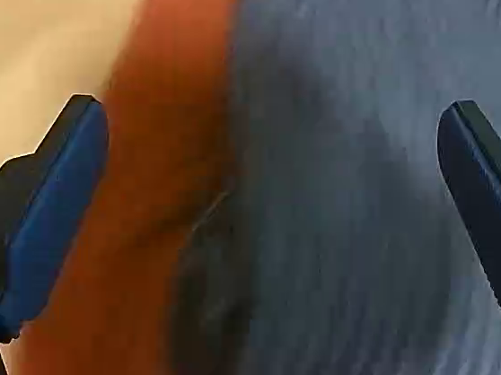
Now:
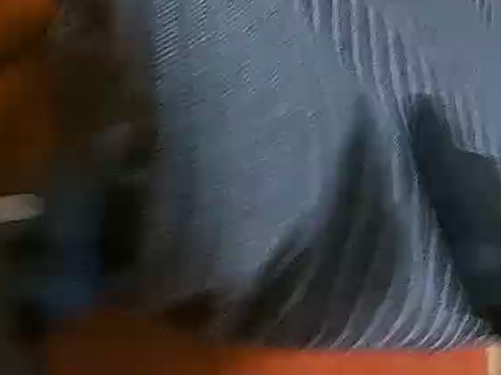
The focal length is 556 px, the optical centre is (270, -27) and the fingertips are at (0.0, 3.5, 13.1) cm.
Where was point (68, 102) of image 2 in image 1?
[234, 233]
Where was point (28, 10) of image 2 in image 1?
[219, 164]
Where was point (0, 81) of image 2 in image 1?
[191, 230]
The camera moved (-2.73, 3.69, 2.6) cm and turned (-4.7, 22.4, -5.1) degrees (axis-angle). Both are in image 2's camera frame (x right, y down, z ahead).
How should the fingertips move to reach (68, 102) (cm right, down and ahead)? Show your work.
Match in image 1: (234, 233)
Lens distortion: too large to triangulate
Depth by eye ≈ 12.4 cm
Right of the camera ≈ -4.8 cm
Down from the camera ≈ 3.1 cm
From the fingertips = (right, down, depth) − fingertips = (-4.8, 3.1, 12.4) − (0.0, 3.5, 13.1) = (-4.8, -0.4, -0.7) cm
Between the fingers? maybe
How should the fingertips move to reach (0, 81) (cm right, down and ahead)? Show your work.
Match in image 1: (191, 230)
Lens distortion: too large to triangulate
Depth by eye ≈ 12.0 cm
Right of the camera ≈ -6.5 cm
Down from the camera ≈ 2.6 cm
From the fingertips = (right, down, depth) − fingertips = (-6.5, 2.6, 12.0) − (0.0, 3.5, 13.1) = (-6.5, -0.9, -1.1) cm
Between the fingers? no
